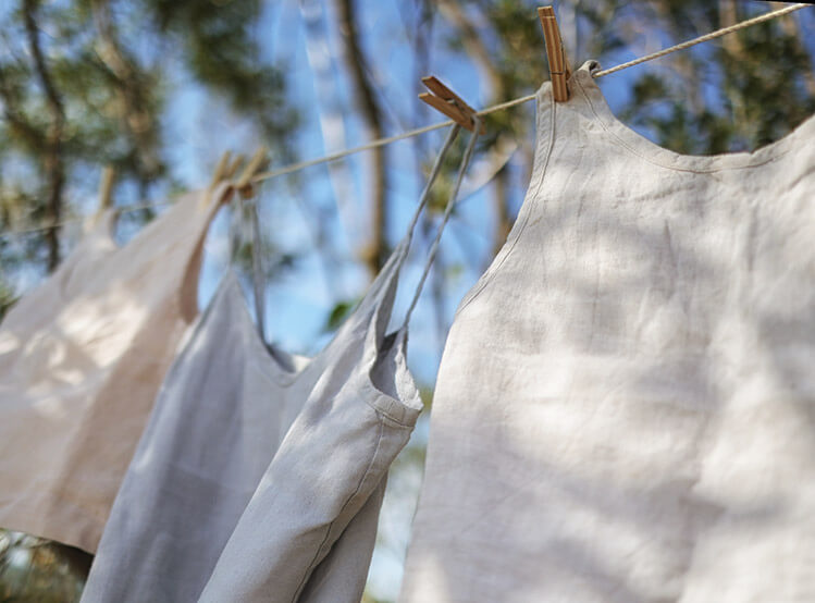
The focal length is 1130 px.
The image puts the garment shoulder strap located at column 444, row 219 at a depth of ninety-four centimetres.
Along its longest axis, the wooden clothespin located at column 555, row 53 measures seven centimetres.
Going straight from the grey tank top located at column 262, row 462 to the garment shoulder strap located at column 444, row 219 covers twenty-six centimetres.
In the depth comparison of the grey tank top located at column 262, row 462 and the wooden clothespin located at column 555, row 53, the closer one is the wooden clothespin.
